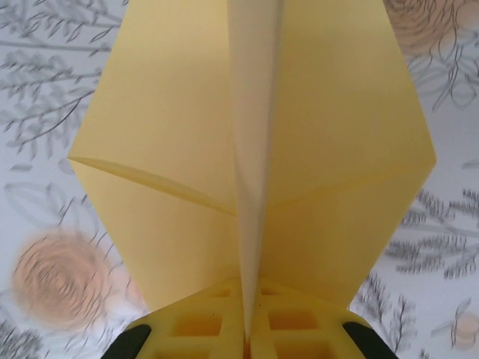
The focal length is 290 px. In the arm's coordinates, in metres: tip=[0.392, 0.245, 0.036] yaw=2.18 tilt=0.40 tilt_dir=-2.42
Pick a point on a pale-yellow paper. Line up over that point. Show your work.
Pale-yellow paper: pixel (221, 123)
Spot straight below the gripper: (247, 268)
Error right in the picture ≈ -0.007 m
Error up in the picture ≈ 0.054 m
Picture right, in the arm's axes = (cos(yaw), sin(yaw)) = (cos(2.18), sin(2.18)) = (-0.572, 0.820)
Picture up, in the arm's axes = (-sin(yaw), cos(yaw)) = (-0.820, -0.572)
Move = error right × picture right + error up × picture up = -0.007 × (-0.572, 0.820) + 0.054 × (-0.820, -0.572) = (-0.040, -0.037) m
New position = tip + move = (0.392, 0.245) + (-0.040, -0.037) = (0.352, 0.208) m
Length of the move = √((-0.040)² + (-0.037)²) = 0.054 m
Lined up before moving (within 0.02 m)? 0.054 ≥ 0.02, so no
